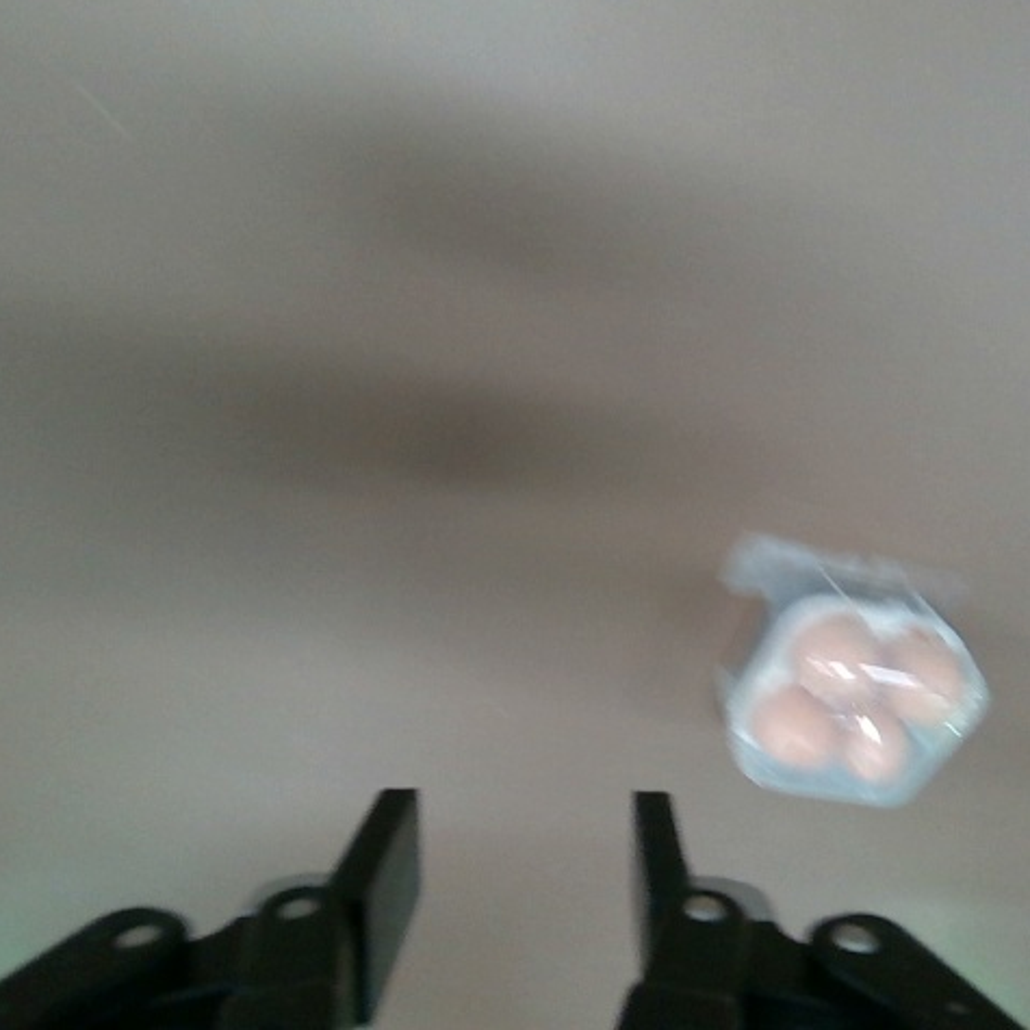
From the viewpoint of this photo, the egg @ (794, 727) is 16.1 inches away.
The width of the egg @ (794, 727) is 1.7 inches.
